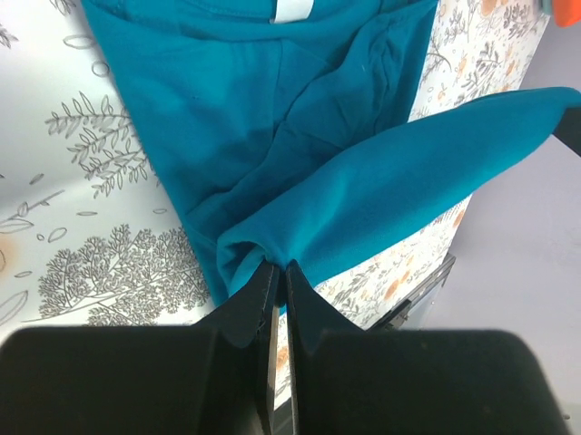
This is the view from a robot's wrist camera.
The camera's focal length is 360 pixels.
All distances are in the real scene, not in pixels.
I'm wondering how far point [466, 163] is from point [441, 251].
0.564 metres

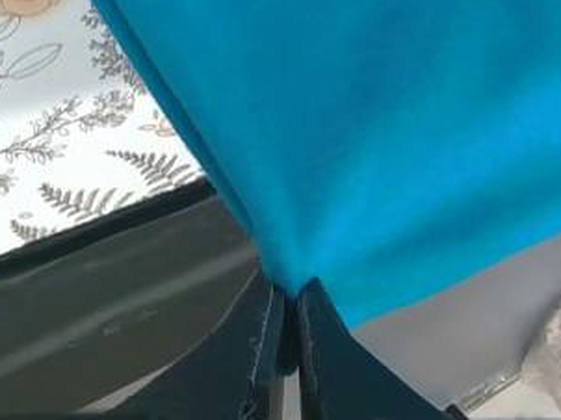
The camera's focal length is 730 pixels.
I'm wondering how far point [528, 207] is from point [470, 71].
0.038 metres

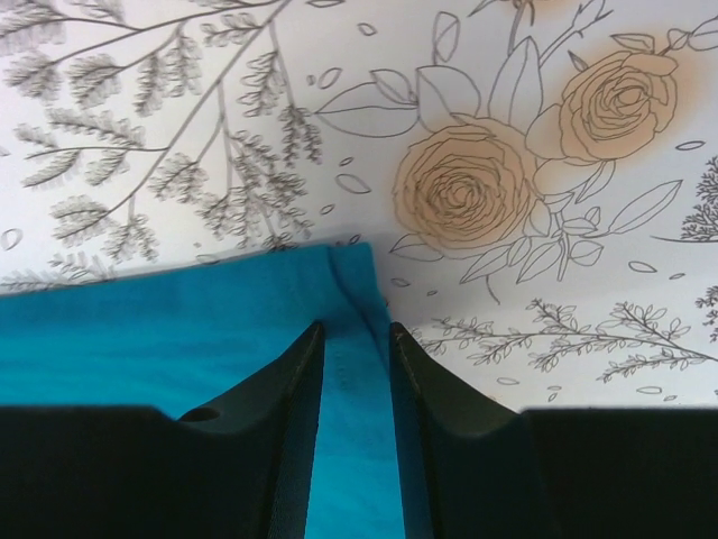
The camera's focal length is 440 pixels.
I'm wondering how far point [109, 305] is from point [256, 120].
0.093 metres

